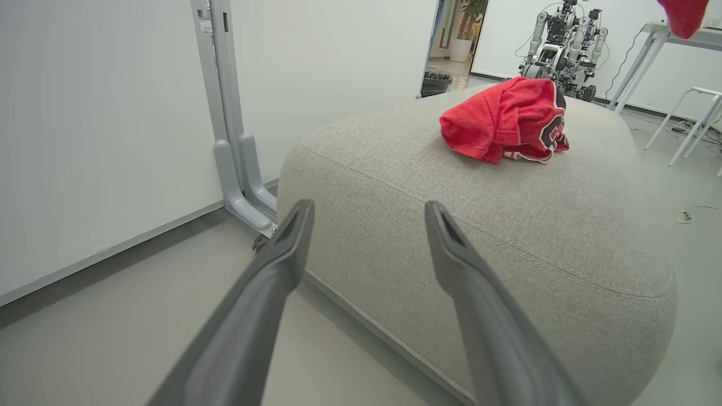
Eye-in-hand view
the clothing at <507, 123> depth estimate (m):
0.320
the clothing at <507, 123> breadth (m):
0.094
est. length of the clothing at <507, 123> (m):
0.153
